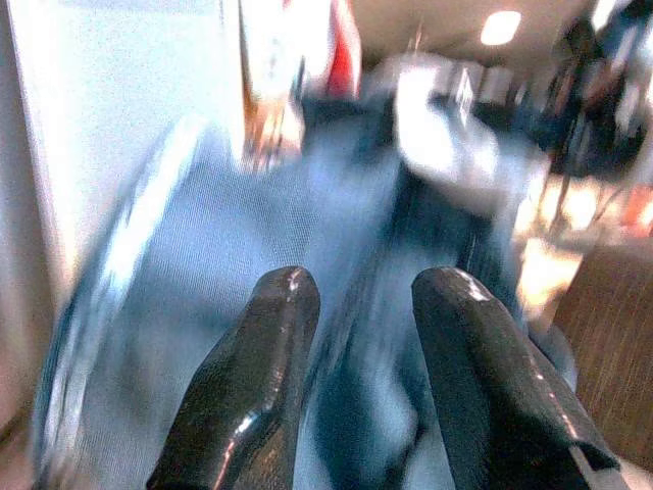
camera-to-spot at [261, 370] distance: 6.3 cm
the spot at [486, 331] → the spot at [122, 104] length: 34.0 cm
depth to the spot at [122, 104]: 32.1 cm
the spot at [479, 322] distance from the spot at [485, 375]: 1.0 cm
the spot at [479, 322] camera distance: 7.1 cm
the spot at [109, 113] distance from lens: 32.0 cm
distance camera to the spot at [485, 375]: 6.4 cm
